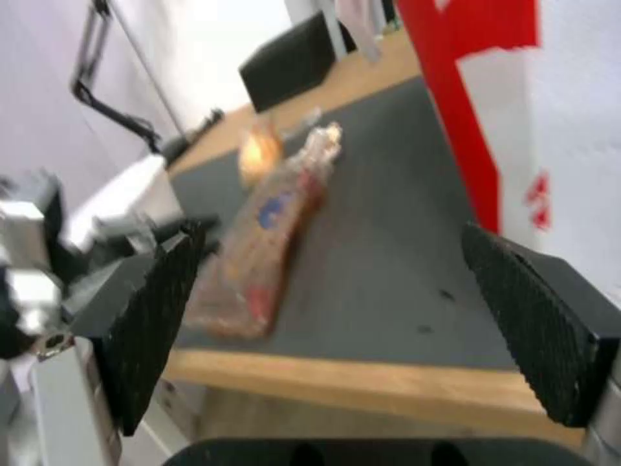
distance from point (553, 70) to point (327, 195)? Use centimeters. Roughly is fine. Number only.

28

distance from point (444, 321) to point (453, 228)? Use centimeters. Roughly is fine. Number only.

7

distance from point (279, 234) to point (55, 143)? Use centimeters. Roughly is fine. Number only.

109

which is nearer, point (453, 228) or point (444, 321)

point (444, 321)

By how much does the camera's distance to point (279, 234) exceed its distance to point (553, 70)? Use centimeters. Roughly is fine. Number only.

22

